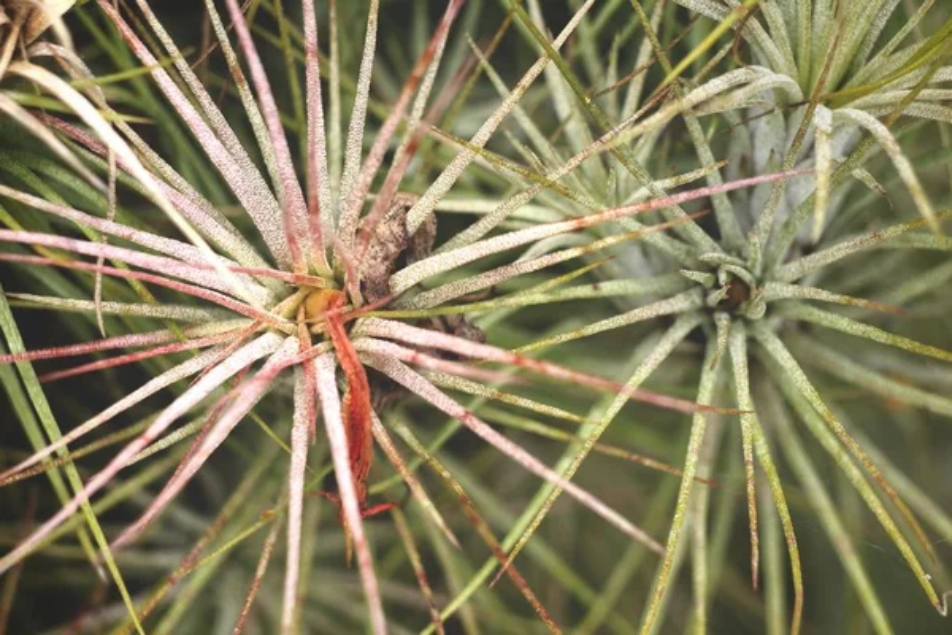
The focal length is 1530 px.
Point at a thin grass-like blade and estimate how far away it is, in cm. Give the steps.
Position in the image: (502, 443)
Endpoints: (365, 354), (660, 551)
Apparent size = √((660 - 365)² + (551 - 354)²) = 355 px
True size ≈ 6.5 cm
Depth = focal length × true size / apparent size = 1530 × 6.5 / 355 = 28.0 cm
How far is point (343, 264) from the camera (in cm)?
28.7
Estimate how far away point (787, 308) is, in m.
0.325
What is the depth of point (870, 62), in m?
0.301
